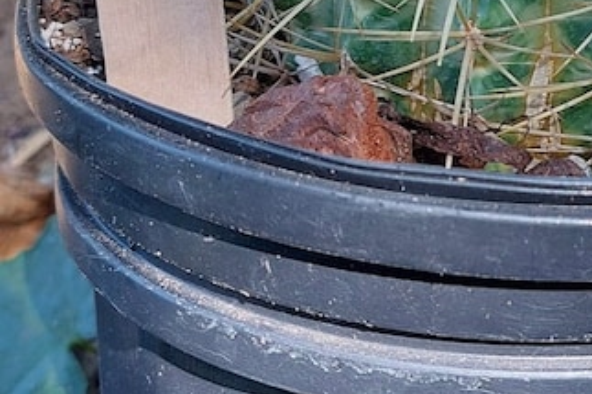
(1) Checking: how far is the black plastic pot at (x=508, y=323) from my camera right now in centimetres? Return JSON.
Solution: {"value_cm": 27.4}
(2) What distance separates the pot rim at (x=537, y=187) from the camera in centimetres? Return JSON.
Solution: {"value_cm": 26.7}
